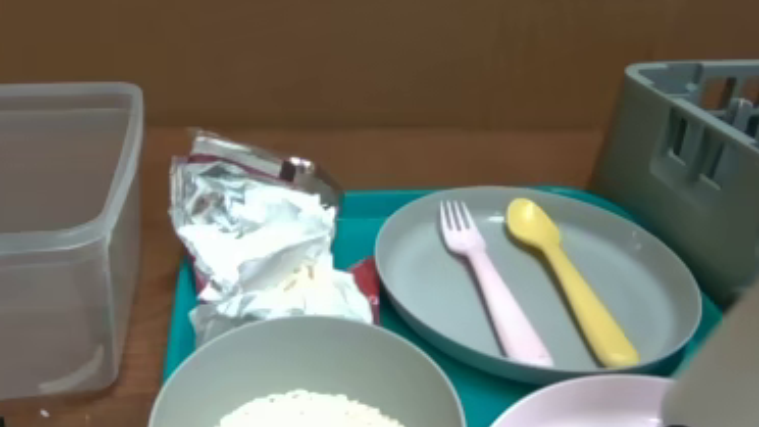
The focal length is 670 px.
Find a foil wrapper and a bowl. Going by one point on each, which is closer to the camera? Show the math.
Foil wrapper: pixel (256, 201), depth ≈ 38.8 cm
Bowl: pixel (315, 354), depth ≈ 30.3 cm
Depths: 30.3 < 38.8
Closer to the camera: bowl
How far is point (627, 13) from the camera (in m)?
0.59
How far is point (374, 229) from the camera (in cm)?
45.7
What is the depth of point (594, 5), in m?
0.58
